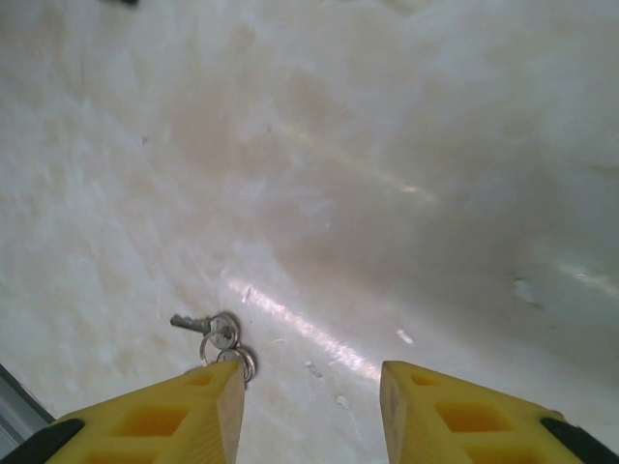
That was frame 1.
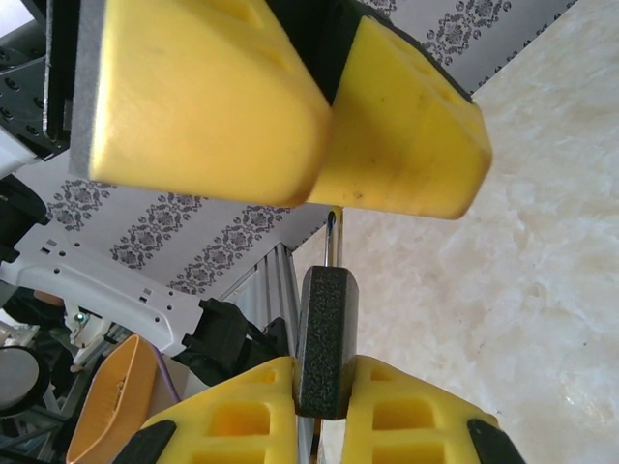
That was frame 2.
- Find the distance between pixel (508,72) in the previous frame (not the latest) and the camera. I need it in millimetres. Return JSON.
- {"estimate_mm": 125}
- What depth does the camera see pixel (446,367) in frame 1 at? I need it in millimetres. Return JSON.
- {"estimate_mm": 138}
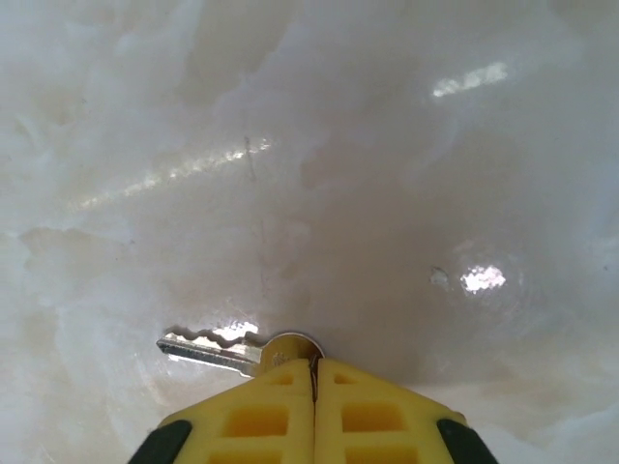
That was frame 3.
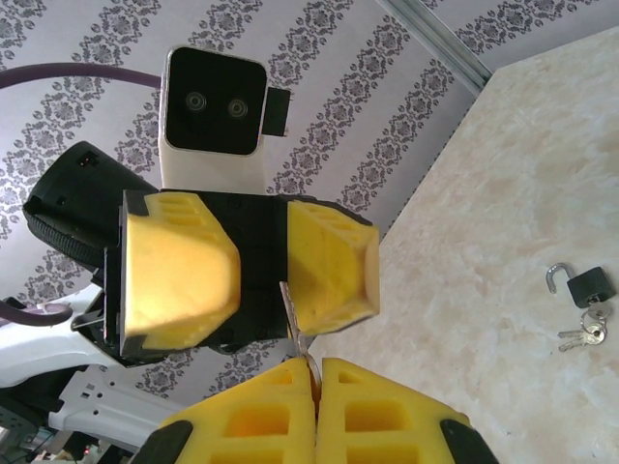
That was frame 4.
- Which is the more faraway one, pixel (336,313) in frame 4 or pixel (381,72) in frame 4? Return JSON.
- {"estimate": "pixel (381,72) in frame 4"}
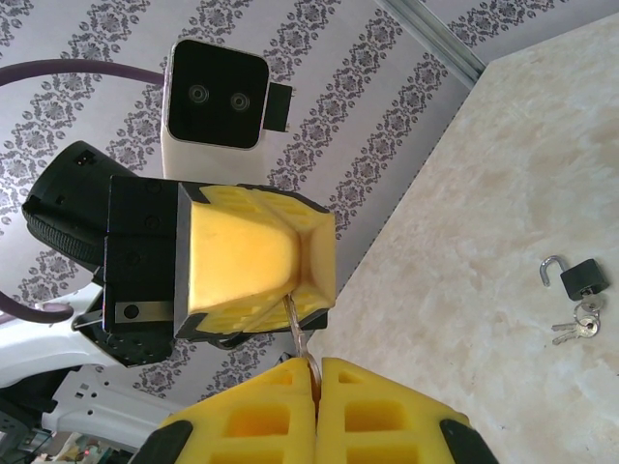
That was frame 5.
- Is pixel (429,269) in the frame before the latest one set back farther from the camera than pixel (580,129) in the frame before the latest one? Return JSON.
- {"estimate": true}
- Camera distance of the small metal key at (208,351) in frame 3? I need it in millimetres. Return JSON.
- {"estimate_mm": 98}
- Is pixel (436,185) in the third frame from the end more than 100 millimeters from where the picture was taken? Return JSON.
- {"estimate": false}
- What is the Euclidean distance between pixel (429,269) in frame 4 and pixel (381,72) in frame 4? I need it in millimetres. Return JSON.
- {"estimate_mm": 439}
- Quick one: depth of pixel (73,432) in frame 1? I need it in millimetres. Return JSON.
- {"estimate_mm": 60}
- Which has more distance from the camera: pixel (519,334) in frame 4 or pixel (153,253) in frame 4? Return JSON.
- {"estimate": "pixel (519,334) in frame 4"}
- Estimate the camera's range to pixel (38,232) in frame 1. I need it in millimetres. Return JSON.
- {"estimate_mm": 222}
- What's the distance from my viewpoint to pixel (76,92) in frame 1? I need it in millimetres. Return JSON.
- {"estimate_mm": 203}
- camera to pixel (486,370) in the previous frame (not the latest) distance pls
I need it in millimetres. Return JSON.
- {"estimate_mm": 395}
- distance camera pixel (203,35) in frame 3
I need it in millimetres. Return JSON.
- {"estimate_mm": 74}
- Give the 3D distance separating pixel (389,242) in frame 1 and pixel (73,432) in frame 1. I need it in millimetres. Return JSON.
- {"estimate_mm": 111}
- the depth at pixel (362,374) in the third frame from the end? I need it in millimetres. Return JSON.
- {"estimate_mm": 81}
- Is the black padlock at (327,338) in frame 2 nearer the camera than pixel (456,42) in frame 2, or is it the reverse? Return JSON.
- {"estimate": "black padlock at (327,338) in frame 2"}
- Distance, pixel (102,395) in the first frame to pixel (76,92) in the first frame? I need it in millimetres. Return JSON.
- {"estimate_mm": 167}
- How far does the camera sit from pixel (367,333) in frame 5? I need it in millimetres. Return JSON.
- {"estimate_mm": 601}
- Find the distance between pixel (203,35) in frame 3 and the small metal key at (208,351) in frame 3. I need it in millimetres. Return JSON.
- {"estimate_mm": 74}
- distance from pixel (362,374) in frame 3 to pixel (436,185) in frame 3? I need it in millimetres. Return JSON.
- {"estimate_mm": 43}
